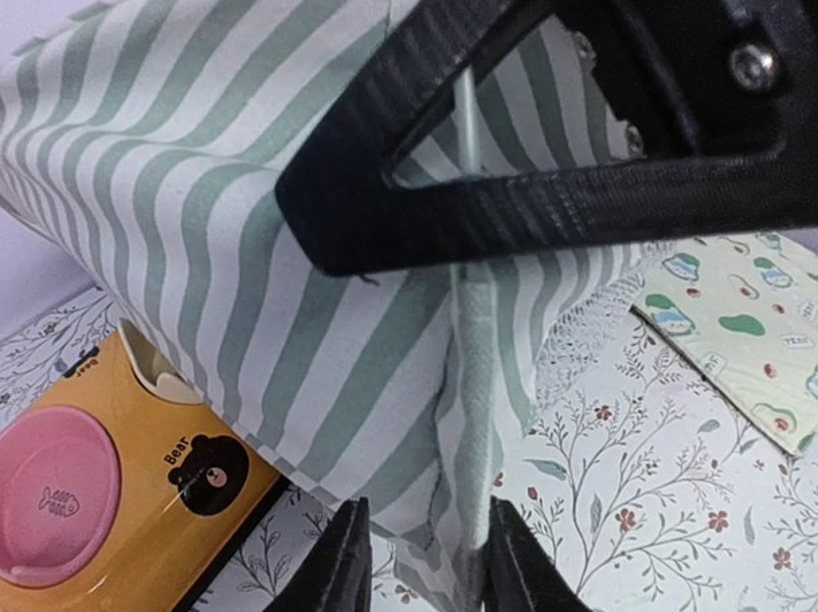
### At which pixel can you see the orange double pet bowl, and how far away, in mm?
(121, 469), 219 mm

